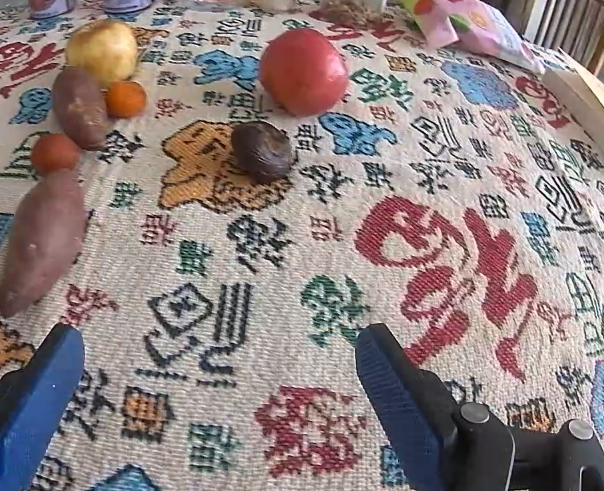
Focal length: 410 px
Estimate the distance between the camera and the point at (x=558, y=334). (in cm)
21.1
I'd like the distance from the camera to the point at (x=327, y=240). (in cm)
23.0
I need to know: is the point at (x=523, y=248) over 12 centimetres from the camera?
yes
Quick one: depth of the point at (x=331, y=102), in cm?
28.4
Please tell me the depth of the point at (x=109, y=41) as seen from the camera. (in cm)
26.9
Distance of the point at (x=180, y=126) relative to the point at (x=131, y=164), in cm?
5.1
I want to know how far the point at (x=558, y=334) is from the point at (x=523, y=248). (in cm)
6.3
